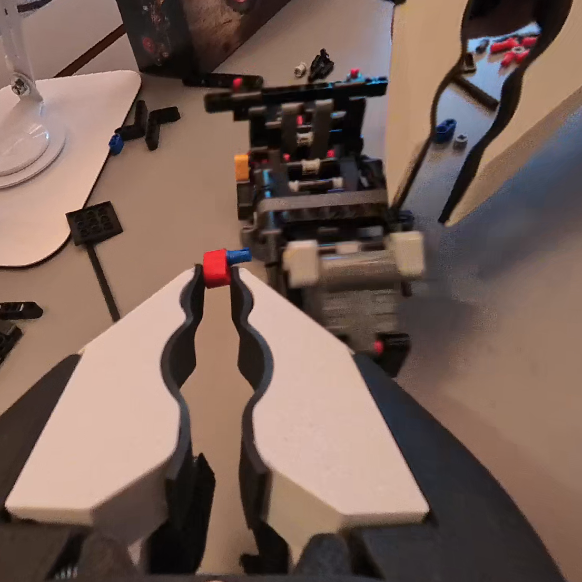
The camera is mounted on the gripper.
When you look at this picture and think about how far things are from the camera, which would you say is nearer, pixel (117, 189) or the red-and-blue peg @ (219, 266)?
The red-and-blue peg @ (219, 266).
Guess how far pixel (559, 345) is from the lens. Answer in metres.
0.206 m.
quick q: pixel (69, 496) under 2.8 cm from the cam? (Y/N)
N.
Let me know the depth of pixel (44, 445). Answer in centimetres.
6.5 cm.
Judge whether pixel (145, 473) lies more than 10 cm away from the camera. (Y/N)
N.
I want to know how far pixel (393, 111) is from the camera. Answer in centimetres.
16.0 cm.
